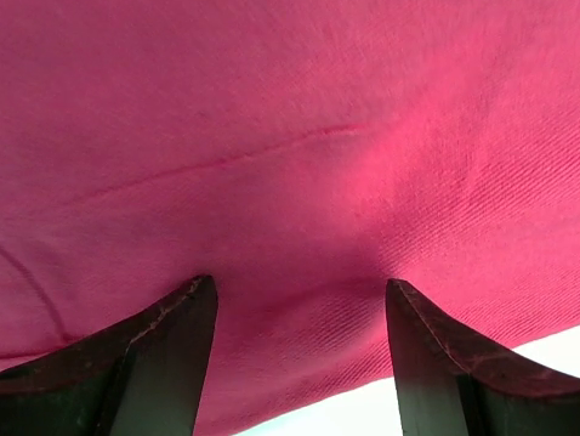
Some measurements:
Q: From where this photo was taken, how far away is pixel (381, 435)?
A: About 9.2 in.
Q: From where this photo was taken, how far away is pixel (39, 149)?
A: About 5.1 in.
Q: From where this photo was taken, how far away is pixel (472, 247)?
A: About 6.3 in.
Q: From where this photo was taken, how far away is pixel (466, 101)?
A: About 5.5 in.
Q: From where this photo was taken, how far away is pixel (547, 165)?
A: About 5.8 in.
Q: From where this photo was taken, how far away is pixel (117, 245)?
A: About 5.7 in.
